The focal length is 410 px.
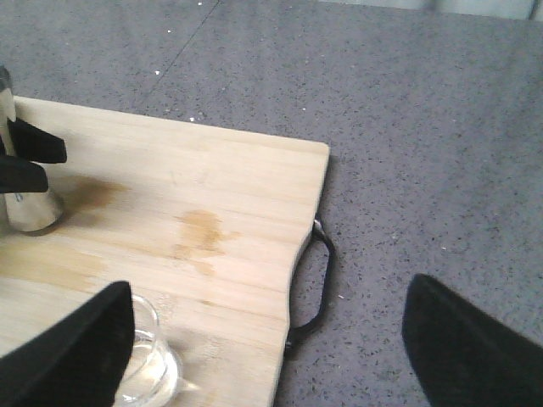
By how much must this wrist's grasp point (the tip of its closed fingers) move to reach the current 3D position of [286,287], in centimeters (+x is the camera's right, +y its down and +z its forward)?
(0.7, 3.2, 16.8)

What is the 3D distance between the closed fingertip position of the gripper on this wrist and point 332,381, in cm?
17.1

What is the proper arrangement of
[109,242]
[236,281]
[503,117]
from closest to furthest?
[236,281], [109,242], [503,117]

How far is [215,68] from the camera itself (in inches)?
19.94

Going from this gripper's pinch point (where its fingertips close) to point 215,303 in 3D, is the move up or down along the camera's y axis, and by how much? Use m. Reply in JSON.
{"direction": "down", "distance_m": 0.041}

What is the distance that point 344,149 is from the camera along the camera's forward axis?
15.93 inches

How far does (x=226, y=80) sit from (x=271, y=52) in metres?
0.082

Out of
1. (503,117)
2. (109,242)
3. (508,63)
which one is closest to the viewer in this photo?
(109,242)

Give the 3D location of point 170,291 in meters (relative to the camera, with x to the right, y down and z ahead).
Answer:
(-0.072, 0.066, 0.285)

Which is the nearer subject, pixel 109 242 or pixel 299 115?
pixel 109 242

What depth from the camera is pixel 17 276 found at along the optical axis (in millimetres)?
298

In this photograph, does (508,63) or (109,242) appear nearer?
(109,242)

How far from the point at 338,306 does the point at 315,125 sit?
0.204 metres

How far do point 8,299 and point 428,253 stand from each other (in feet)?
0.996

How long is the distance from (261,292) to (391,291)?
0.095 m

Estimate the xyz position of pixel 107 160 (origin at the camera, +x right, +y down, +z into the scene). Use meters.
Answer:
(-0.150, -0.030, 0.375)

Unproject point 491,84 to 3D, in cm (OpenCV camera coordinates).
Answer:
(24.4, -12.4, 47.1)

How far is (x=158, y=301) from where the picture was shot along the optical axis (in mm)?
280

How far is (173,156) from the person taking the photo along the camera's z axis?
377 mm

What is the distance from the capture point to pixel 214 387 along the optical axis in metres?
0.242

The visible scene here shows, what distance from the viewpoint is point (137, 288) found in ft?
0.943

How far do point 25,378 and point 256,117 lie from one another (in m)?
0.389

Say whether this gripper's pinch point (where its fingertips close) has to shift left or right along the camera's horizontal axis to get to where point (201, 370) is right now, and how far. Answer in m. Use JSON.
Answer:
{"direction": "left", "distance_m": 0.044}

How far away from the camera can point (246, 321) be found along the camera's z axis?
0.882ft

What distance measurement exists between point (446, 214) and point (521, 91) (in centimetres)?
21.4

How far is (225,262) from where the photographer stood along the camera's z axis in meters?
0.300

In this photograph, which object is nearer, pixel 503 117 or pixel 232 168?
pixel 232 168
